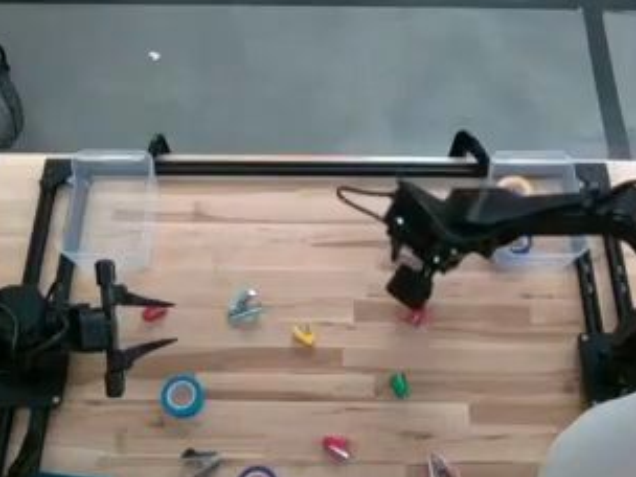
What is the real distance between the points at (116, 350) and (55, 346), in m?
0.077
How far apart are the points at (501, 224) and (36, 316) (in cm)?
56.8
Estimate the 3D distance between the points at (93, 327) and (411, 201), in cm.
43.9
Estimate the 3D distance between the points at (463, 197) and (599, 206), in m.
0.199
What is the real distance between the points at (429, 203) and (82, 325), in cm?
46.9
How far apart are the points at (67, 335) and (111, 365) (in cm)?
6.7
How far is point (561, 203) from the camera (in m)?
0.768
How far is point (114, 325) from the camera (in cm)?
89.4
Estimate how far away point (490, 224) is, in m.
0.818
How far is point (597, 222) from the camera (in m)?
0.733
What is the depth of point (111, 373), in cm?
86.7
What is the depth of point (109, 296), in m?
0.893
